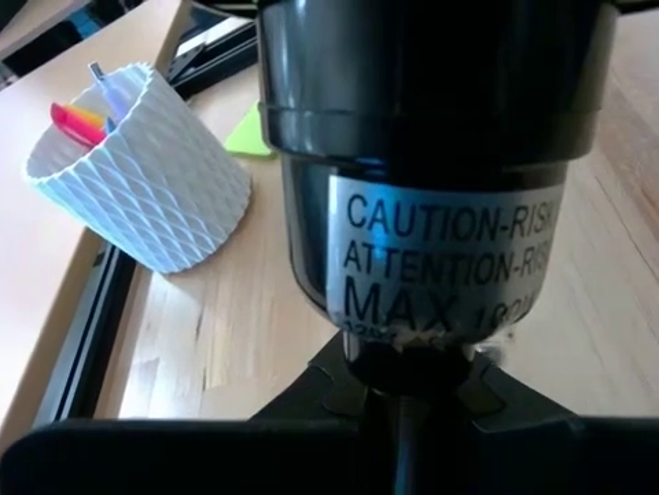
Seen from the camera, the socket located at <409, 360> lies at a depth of 6.8 cm.
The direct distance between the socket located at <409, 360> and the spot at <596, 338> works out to 17.6 cm.
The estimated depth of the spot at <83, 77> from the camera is 95.2 cm.
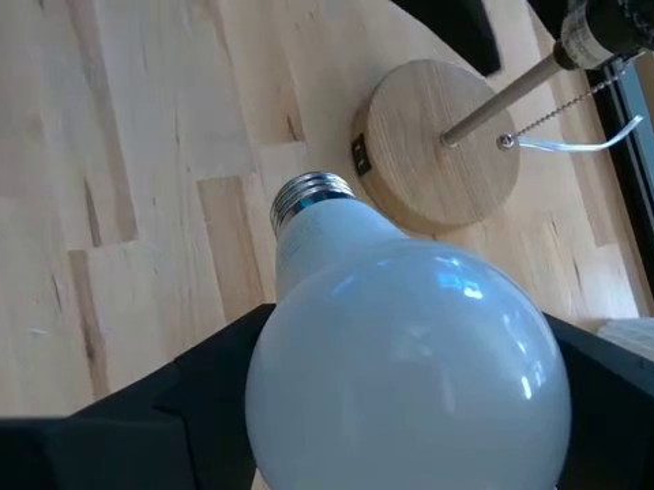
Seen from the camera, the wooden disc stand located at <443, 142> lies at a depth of 34.5 cm.
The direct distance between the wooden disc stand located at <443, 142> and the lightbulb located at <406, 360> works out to 31.0 cm.
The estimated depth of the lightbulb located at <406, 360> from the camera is 6.3 cm.
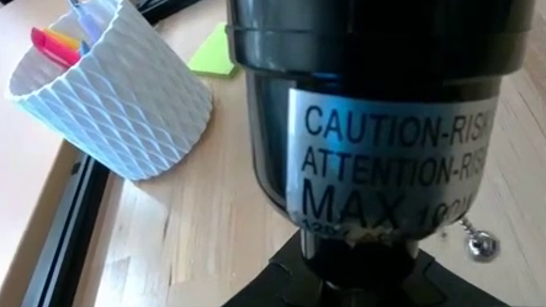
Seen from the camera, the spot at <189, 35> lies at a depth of 51.0 cm.
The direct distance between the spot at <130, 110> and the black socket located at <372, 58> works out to 29.2 cm.
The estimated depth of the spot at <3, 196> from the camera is 55.3 cm.
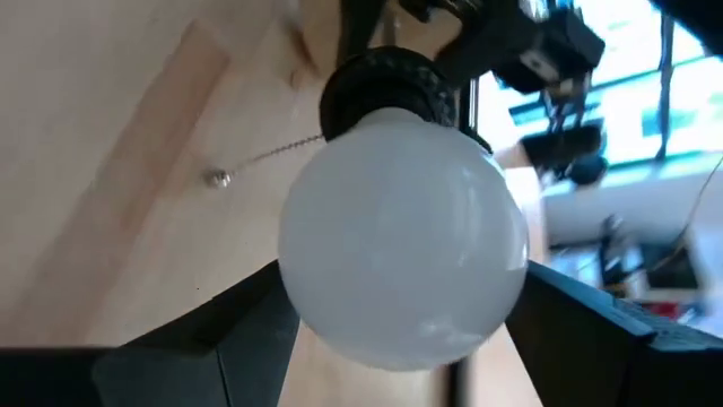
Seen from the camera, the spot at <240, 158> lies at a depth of 24.5 cm.
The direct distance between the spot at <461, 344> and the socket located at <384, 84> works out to 10.5 cm.
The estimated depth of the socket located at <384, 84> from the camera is 14.7 cm.
